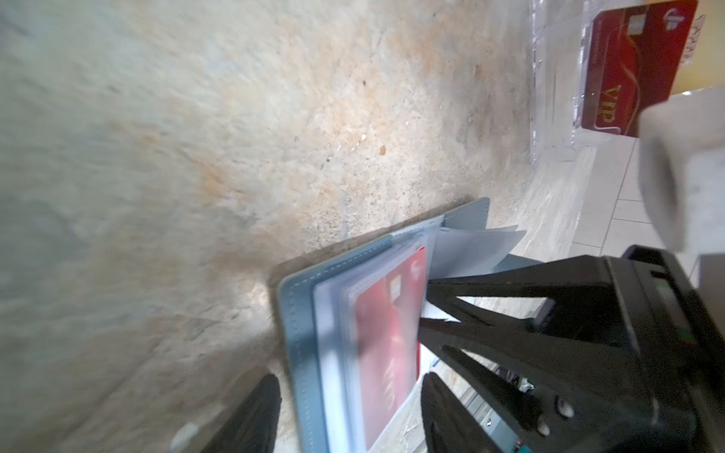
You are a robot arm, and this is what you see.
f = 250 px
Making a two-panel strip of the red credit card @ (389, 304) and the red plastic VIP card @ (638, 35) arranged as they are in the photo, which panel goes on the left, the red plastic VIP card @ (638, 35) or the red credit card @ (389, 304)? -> The red credit card
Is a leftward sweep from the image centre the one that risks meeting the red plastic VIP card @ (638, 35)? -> No
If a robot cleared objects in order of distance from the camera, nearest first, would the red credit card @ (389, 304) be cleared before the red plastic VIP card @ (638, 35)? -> Yes
